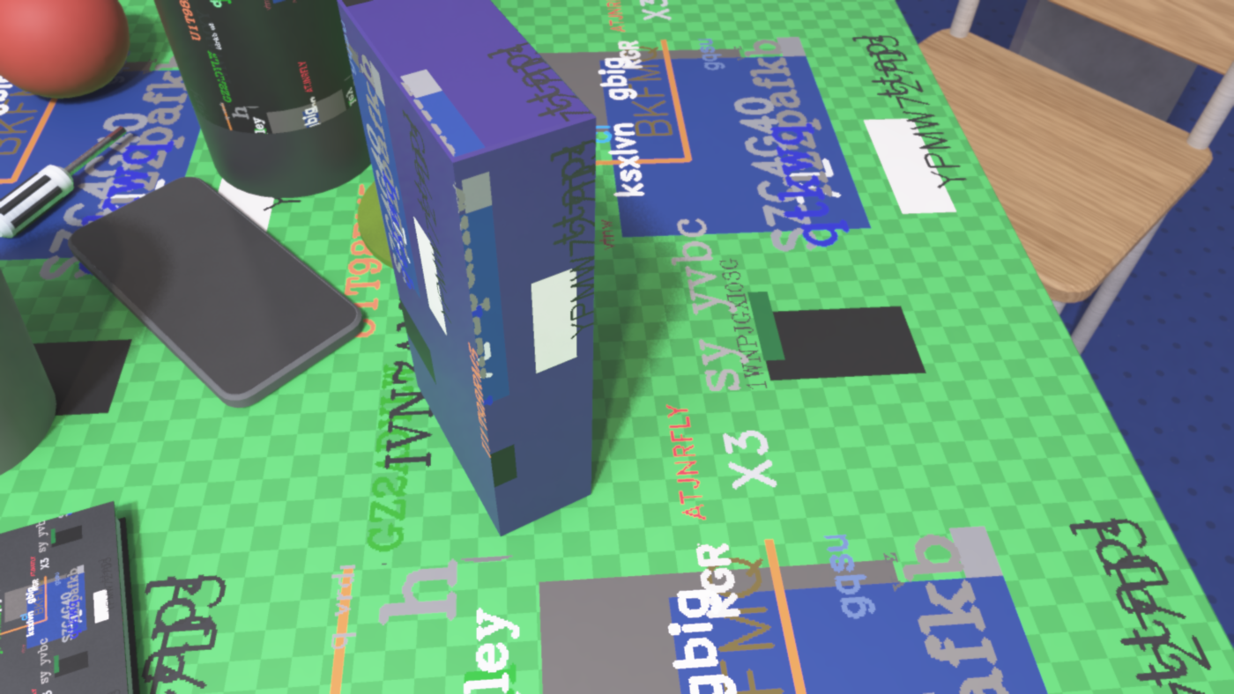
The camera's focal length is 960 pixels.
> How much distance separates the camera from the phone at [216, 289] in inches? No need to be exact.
17 inches
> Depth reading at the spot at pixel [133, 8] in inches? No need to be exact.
23 inches
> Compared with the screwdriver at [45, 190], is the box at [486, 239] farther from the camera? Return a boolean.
false
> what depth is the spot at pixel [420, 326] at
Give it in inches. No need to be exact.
14 inches
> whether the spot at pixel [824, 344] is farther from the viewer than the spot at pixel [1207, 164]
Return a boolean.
false
